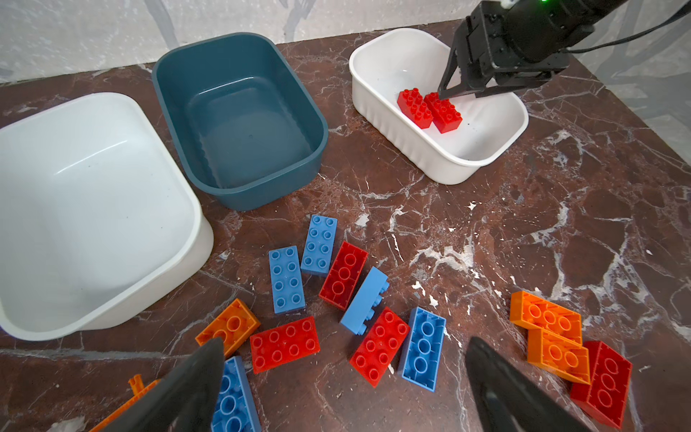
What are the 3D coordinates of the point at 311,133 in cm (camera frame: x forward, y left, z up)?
(33.7, 4.6, 10.6)

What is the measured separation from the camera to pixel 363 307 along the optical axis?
9.60 inches

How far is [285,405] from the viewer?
232 mm

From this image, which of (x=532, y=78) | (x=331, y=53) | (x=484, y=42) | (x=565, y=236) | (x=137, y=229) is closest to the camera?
(x=484, y=42)

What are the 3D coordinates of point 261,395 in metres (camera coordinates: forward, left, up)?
(0.234, 0.080, -0.163)

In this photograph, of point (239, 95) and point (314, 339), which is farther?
point (239, 95)

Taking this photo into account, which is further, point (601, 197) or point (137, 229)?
point (601, 197)

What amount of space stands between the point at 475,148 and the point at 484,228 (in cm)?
12.6

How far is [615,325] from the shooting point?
0.935ft

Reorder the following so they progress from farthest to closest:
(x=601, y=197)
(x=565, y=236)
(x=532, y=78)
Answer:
(x=601, y=197) → (x=565, y=236) → (x=532, y=78)

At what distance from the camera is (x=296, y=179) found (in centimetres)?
29.2

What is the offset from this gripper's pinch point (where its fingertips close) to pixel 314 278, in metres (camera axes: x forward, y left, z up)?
(0.190, 0.034, -0.019)

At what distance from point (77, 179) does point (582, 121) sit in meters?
0.780

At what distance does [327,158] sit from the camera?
354mm

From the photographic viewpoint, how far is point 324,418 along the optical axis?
23.0 cm

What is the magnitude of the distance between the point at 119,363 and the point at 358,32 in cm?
61.9

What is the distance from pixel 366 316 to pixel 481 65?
260 mm

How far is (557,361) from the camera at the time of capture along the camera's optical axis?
250 mm

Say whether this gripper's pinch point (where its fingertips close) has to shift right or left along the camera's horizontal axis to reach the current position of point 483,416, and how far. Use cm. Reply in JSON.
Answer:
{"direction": "right", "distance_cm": 4.8}

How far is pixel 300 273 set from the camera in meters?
0.265

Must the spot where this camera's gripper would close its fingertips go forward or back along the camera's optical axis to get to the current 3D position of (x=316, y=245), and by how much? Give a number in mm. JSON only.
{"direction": "forward", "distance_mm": 186}

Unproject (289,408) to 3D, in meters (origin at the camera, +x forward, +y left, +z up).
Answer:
(0.231, 0.053, -0.173)

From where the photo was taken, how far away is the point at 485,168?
36.8 centimetres

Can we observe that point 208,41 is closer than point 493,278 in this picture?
No

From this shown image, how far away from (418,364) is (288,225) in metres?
0.204

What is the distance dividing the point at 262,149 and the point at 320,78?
17.2cm

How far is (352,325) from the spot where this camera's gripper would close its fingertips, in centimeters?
15.1
